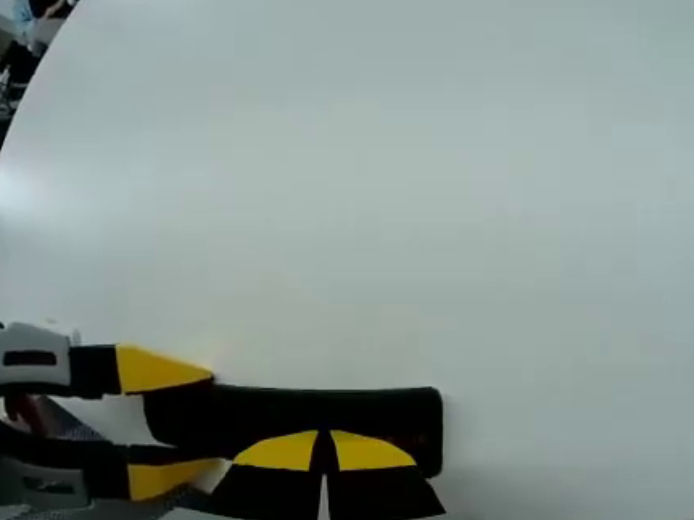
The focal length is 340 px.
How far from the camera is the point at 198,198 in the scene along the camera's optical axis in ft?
0.581

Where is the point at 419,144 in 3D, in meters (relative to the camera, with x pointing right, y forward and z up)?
(0.033, 0.144, 0.052)

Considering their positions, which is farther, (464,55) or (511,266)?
(464,55)

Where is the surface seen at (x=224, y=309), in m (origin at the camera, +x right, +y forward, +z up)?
(-0.060, 0.159, -0.024)

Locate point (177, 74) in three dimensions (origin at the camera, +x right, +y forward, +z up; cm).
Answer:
(-12.6, 21.0, 14.5)

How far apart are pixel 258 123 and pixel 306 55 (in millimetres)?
51

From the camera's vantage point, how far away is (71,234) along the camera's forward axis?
0.220 meters

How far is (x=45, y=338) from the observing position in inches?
3.65

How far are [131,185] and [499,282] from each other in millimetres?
232

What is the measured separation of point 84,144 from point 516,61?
1.157 ft

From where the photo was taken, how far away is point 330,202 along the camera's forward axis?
152 mm

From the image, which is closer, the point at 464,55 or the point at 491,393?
the point at 491,393

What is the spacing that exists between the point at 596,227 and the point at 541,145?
4.3 cm

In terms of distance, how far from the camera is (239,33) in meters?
0.198

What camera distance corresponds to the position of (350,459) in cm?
8.6

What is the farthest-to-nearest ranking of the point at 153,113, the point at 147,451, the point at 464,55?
1. the point at 153,113
2. the point at 464,55
3. the point at 147,451

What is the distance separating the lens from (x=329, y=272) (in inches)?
5.76

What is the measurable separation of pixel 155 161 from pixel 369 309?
172 mm

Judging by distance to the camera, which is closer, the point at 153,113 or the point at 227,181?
the point at 227,181

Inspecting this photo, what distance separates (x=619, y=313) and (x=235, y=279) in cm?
17.6

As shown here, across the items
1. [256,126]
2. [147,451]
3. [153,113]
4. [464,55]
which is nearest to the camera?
[147,451]

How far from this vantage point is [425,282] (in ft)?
0.439

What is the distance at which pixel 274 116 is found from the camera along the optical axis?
0.171 m
